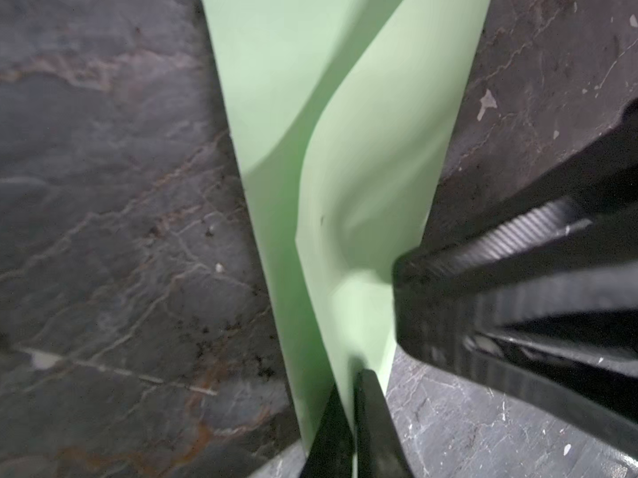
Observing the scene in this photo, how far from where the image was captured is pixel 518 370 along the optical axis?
60mm

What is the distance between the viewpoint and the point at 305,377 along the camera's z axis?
0.091 m

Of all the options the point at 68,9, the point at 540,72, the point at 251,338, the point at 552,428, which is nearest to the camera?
the point at 68,9

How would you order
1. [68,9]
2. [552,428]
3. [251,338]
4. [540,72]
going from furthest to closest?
[552,428] → [540,72] → [251,338] → [68,9]

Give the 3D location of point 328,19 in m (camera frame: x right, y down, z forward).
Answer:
(0.003, -0.052, 0.072)

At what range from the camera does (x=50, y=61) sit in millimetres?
60

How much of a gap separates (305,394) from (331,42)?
0.302 feet

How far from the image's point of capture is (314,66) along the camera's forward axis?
0.074 m

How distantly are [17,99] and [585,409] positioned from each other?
0.405ft

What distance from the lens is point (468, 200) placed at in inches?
4.10

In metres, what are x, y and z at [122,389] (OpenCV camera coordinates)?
(-0.044, 0.032, 0.076)

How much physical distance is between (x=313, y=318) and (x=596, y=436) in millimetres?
69

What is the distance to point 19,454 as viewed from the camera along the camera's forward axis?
71 mm

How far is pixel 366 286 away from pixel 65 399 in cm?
7.3

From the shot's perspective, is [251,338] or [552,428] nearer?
[251,338]

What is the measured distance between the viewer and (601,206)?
0.060 meters

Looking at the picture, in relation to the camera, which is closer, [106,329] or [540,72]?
[106,329]

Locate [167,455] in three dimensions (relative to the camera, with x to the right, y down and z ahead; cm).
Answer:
(-3.7, 5.1, 8.2)

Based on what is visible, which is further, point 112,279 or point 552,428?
point 552,428

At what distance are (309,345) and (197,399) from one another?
0.030m

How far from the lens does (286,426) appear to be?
0.094 meters

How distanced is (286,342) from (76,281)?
1.92 inches

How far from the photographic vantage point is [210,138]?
0.233 feet
